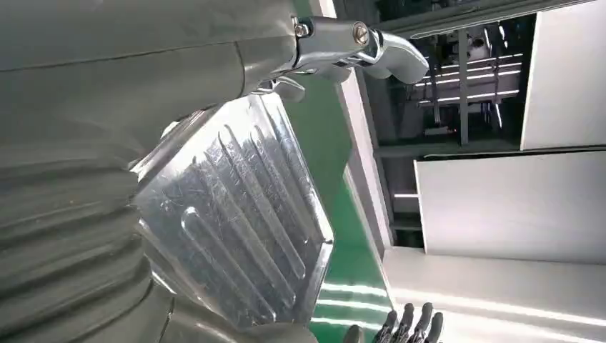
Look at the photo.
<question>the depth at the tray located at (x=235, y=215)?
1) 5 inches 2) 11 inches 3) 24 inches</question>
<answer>2</answer>
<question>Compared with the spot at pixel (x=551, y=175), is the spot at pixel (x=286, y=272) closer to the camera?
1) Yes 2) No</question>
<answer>1</answer>
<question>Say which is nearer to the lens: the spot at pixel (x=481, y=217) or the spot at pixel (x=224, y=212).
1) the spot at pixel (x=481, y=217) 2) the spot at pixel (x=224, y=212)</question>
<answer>2</answer>
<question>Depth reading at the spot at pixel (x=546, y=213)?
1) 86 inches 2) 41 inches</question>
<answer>1</answer>
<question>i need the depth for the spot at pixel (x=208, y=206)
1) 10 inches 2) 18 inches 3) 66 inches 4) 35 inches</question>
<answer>1</answer>
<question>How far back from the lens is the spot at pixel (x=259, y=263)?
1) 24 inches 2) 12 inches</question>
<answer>2</answer>
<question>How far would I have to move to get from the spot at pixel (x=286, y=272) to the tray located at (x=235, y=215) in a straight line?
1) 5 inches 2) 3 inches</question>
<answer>1</answer>
